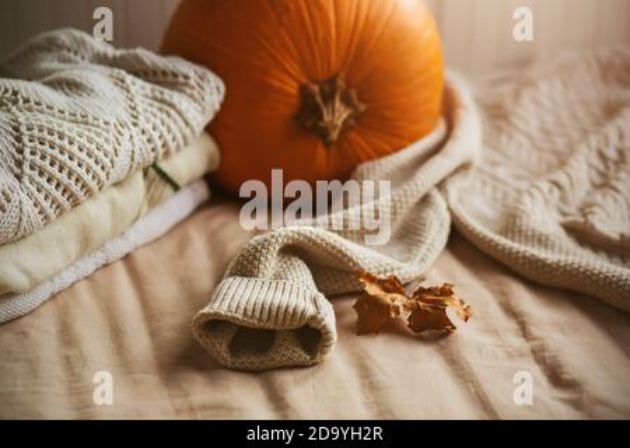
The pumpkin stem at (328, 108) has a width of 5 centimeters.
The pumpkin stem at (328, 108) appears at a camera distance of 96 centimeters.
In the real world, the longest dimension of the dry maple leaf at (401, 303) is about 9 centimeters.
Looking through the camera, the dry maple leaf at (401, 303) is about 83 centimeters away.
